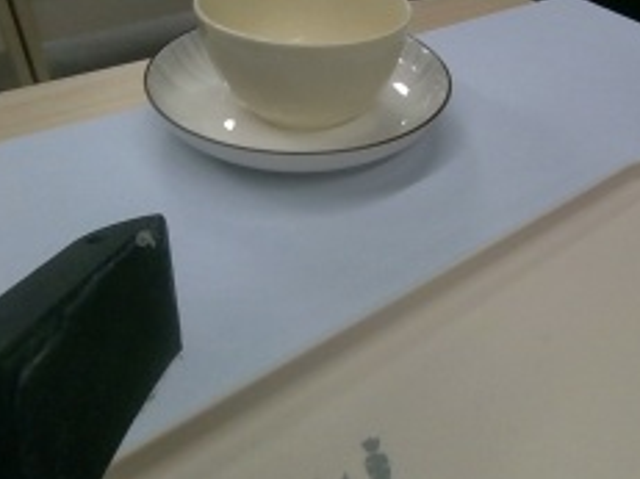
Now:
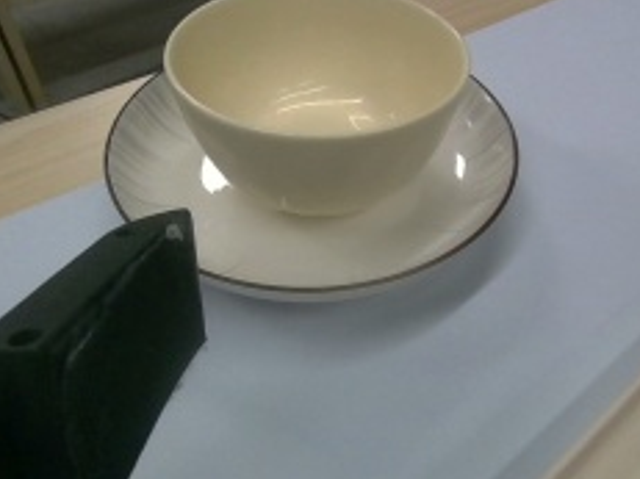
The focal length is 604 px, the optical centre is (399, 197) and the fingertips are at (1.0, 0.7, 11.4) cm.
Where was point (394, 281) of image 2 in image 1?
[350, 149]
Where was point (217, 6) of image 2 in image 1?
out of view
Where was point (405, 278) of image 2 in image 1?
[363, 151]
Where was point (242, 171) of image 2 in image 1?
[248, 82]
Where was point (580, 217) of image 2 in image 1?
[502, 143]
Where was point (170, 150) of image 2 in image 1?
[191, 87]
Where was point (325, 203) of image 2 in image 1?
[304, 109]
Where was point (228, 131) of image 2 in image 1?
[238, 43]
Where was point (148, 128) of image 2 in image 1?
[176, 69]
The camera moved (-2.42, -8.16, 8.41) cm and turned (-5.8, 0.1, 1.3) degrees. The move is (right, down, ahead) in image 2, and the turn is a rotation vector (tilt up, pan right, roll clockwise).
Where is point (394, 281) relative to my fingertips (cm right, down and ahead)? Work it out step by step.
Same point in image 1: (350, 149)
Lens distortion: small
With the camera's turn undone = (350, 149) rotated by (5.8, -0.1, -1.3) degrees = (346, 88)
Parallax in y = 88 − 281 = -193 px
Pixels from centre = 88 − 197 = -109 px
Depth = (focal length × move down − pixels from centre × move ahead) / parallax = (604 × (-8.16) − (-109) × 8.41) / (-193) = (-4928.64 − (-916.69)) / (-193) = -4011.95 / (-193) = 20.8 cm
Right of the camera = (x − centre x) × depth / focal length = (394 − 399) × 20.8 / 604 = -0.2 cm
Down from the camera = (y − centre y) × depth / focal length = (281 − 197) × 20.8 / 604 = 2.9 cm
Offset = (right, down, depth) − fingertips = (-0.2, 2.9, 20.8) − (1.0, 0.7, 11.4) = (-1.2, 2.2, 9.4) cm
Between the fingers? no
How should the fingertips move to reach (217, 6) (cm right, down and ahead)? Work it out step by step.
Same point in image 1: out of view, so can't triangulate
Depth by eye ≈ 25.9 cm
Right of the camera = (x − centre x) × depth / focal length = (217 − 399) × 25.9 / 604 = -7.8 cm
Down from the camera = (y − centre y) × depth / focal length = (6 − 197) × 25.9 / 604 = -8.2 cm
Offset = (right, down, depth) − fingertips = (-7.8, -8.2, 25.9) − (1.0, 0.7, 11.4) = (-8.8, -8.9, 14.5) cm
Between the fingers? no
